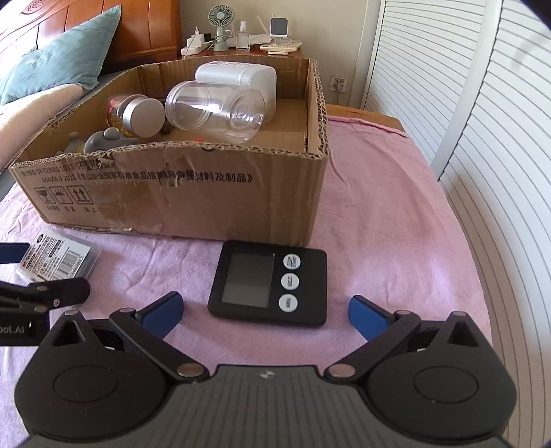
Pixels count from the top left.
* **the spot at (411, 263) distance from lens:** 16.8 centimetres
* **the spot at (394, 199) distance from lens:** 21.0 centimetres
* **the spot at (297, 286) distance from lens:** 14.9 centimetres
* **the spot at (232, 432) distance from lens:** 3.7 centimetres
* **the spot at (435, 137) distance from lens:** 51.9 centimetres
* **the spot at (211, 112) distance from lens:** 20.8 centimetres
